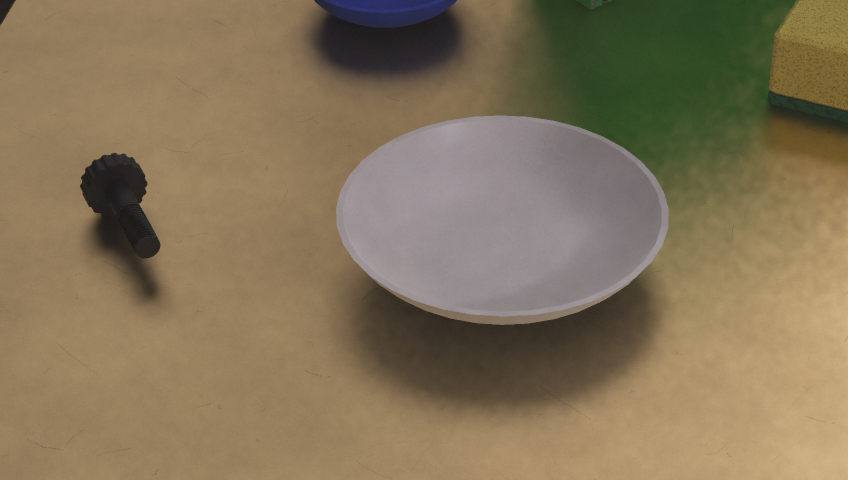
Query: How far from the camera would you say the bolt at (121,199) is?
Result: 34.7 inches.
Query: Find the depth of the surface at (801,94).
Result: 37.7 inches.
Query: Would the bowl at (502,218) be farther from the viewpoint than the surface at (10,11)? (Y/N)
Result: N.
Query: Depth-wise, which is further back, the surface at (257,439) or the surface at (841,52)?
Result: The surface at (841,52).
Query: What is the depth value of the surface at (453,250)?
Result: 34.5 inches.
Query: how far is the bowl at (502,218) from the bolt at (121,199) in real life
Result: 6.7 inches.
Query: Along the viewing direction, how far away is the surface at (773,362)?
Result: 32.3 inches.
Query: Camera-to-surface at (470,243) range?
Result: 34.6 inches.
